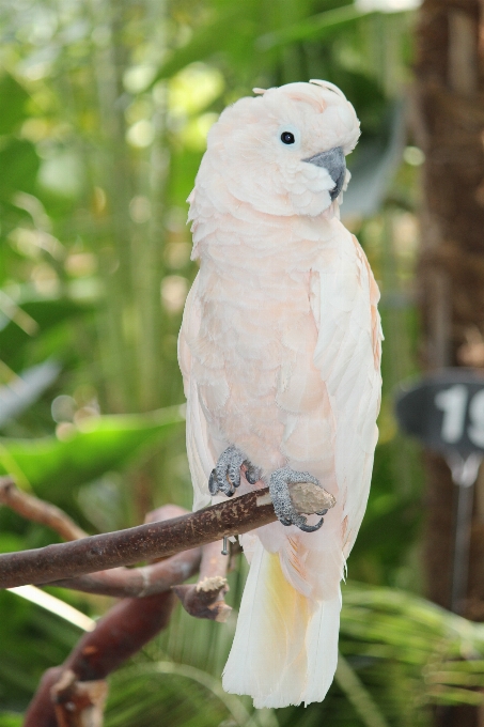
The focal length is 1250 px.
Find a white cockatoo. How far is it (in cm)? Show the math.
Position in the image: (281, 371)
Opposite edges: (277, 89), (285, 705)
Size in pixels = sqrt((285 - 277)^2 + (705 - 89)^2) = 616 px
Real size ≈ 46.0 cm
Distance = focal length * real size / size in pixels = 1250 * 46.0 / 616 = 93.3 cm
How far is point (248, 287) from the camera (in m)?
0.924
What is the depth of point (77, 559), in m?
0.907
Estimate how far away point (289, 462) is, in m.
0.956
